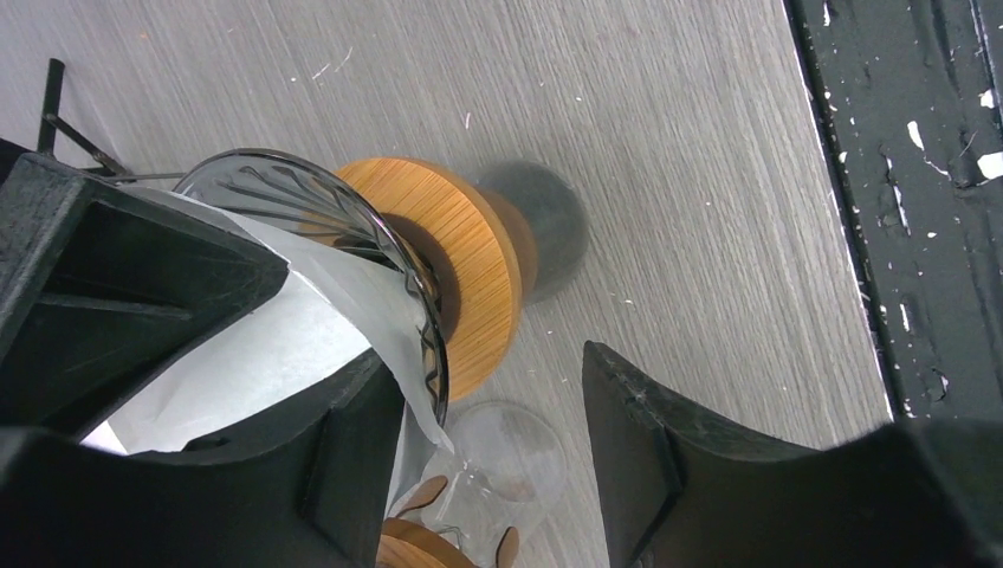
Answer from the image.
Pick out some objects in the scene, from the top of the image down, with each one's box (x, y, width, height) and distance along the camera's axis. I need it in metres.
- round wooden stand: [336, 157, 201, 243]; 0.178 m
- white paper filter: [108, 209, 344, 288]; 0.125 m
- clear glass cup: [410, 402, 157, 165]; 0.382 m

